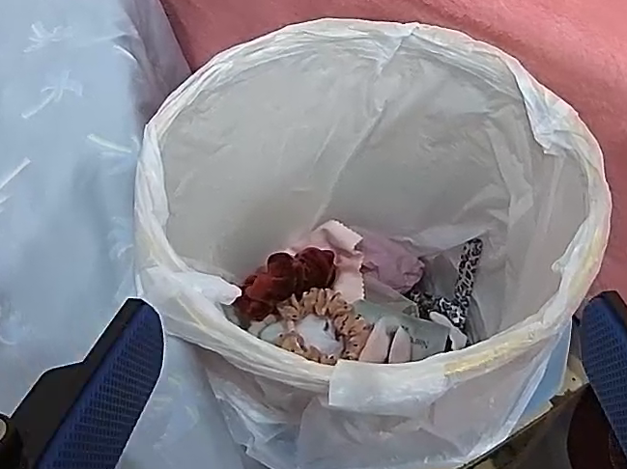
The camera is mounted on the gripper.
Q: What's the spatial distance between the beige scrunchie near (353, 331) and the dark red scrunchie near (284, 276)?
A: Around 6.3 centimeters.
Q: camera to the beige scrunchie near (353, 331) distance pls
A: Maybe 41.4 centimeters.
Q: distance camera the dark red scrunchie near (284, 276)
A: Roughly 42.4 centimeters.
